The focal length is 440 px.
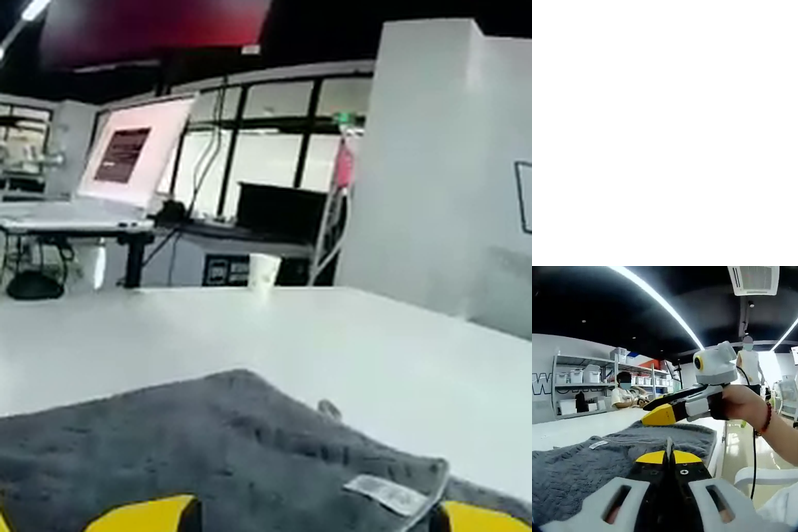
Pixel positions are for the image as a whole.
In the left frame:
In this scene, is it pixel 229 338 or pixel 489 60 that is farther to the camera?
pixel 489 60

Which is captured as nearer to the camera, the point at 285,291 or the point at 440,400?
the point at 440,400

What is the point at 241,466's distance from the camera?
0.878 ft

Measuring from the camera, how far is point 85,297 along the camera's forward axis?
67.3 centimetres

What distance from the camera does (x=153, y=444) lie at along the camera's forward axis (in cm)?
27.7

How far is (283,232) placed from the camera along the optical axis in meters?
3.521

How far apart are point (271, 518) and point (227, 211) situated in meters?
4.601

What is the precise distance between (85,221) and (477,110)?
2.647 metres

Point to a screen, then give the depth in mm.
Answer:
(124, 163), 800 mm

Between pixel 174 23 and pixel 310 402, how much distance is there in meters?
0.649

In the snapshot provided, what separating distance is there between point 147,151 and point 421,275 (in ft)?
7.371

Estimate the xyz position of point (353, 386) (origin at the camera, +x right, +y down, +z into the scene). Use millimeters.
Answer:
(101, 139, 482)

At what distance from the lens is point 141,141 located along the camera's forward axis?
78.8cm

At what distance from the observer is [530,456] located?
1.116 feet

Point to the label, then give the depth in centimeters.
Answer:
(386,494), 24.9 centimeters

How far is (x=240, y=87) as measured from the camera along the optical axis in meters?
4.771

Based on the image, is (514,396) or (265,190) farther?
(265,190)

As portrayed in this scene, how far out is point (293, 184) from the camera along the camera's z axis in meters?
4.169

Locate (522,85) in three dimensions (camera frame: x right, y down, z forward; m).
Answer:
(1.668, -1.261, 2.366)
